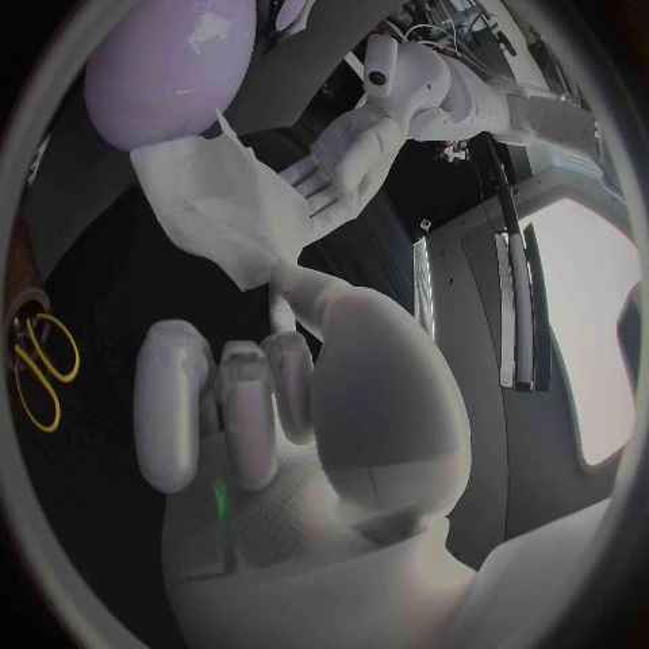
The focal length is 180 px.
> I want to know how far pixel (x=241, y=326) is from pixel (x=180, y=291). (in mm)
229 mm.
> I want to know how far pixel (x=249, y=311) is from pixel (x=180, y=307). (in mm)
245 mm.
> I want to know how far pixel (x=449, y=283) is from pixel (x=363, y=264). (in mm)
1204 mm.
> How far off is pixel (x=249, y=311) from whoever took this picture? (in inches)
25.2 in.
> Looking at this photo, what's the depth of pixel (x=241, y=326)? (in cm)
60.6 cm.
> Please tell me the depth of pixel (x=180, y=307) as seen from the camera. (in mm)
467 mm.
